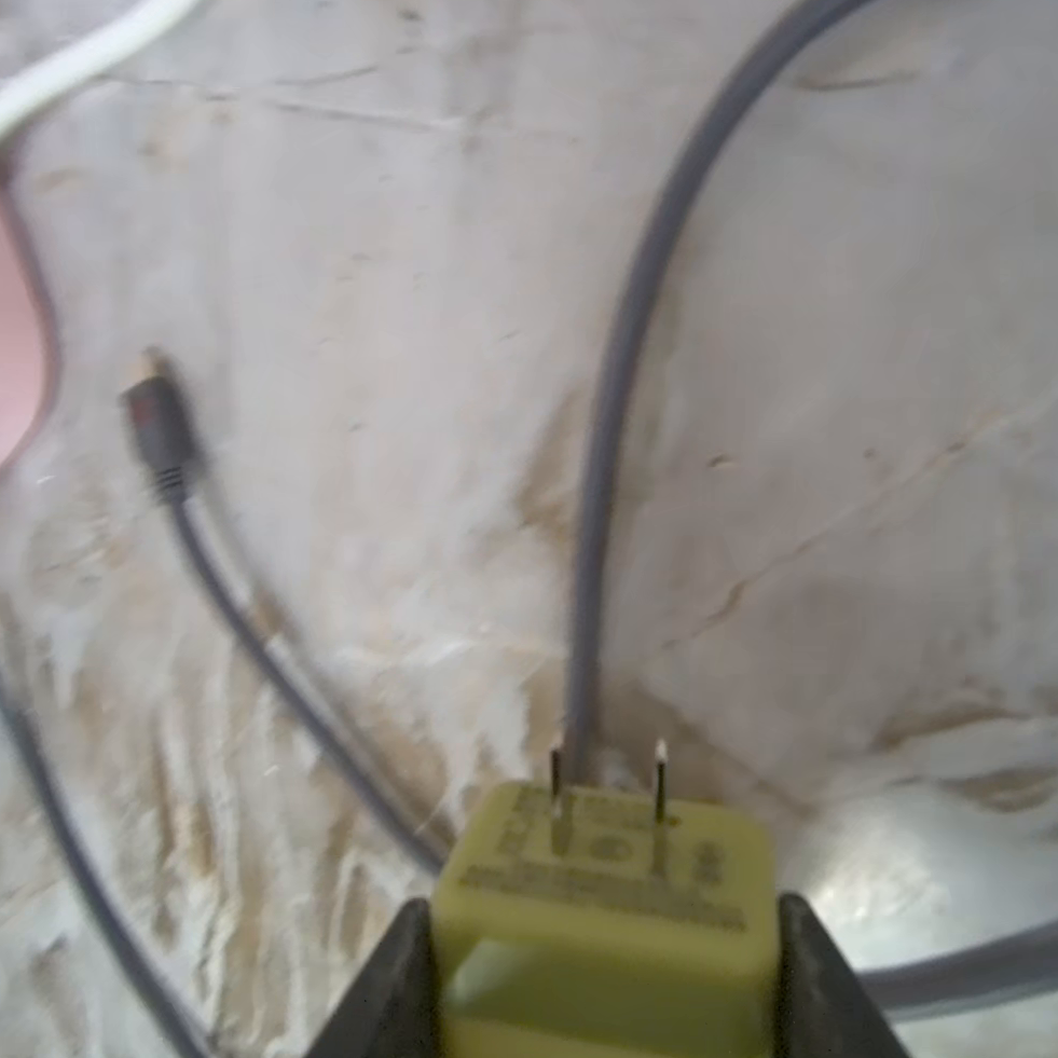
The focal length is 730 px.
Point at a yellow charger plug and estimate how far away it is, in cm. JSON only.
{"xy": [602, 902], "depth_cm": 7.7}
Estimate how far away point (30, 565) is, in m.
0.20
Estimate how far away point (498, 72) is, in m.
0.12
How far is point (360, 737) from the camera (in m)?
0.16
